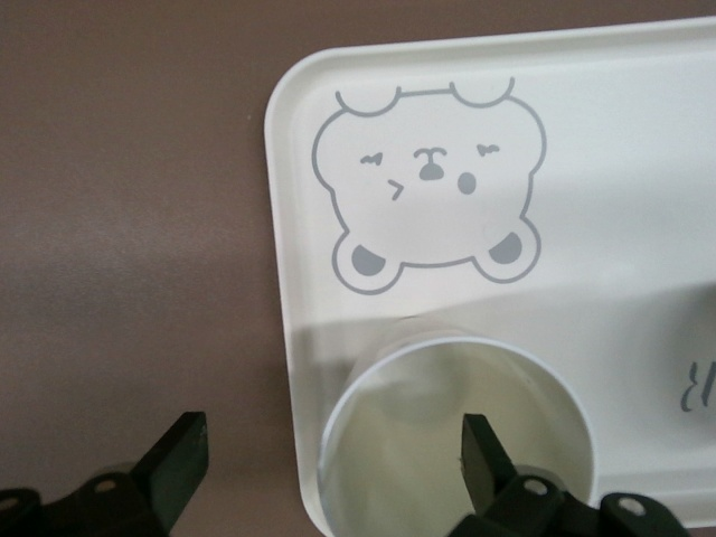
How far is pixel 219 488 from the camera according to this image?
8.14 inches

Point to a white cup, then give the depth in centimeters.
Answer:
[448,449], 19.5 centimeters

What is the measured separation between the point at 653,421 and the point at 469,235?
0.407ft

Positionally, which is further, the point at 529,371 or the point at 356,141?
the point at 356,141

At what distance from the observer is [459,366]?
198mm

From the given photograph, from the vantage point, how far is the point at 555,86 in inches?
7.47

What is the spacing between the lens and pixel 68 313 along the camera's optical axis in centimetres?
20.1

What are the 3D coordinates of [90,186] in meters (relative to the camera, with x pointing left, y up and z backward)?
(0.124, 0.040, -0.196)

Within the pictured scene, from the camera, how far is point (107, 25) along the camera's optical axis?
19.0 cm

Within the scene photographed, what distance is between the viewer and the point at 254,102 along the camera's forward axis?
19.2 cm

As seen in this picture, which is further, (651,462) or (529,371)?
(651,462)

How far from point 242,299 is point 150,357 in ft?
0.170

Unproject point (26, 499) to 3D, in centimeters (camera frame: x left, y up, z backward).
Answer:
(7.9, -5.3, -10.2)

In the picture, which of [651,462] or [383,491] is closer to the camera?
[383,491]

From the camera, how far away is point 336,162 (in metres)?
0.192

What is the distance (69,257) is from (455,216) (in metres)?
0.178

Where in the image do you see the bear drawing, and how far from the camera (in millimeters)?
[431, 185], 193 millimeters

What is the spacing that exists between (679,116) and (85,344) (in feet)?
0.949

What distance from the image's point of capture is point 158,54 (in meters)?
0.191
